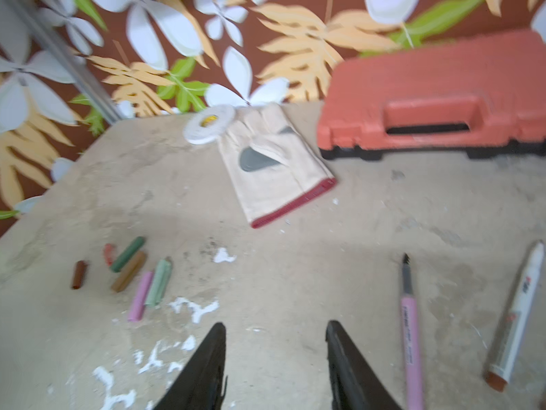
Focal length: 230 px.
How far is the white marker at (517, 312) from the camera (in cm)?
19.4
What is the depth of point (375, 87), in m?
0.326
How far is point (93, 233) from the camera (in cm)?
41.3
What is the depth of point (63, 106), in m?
0.619
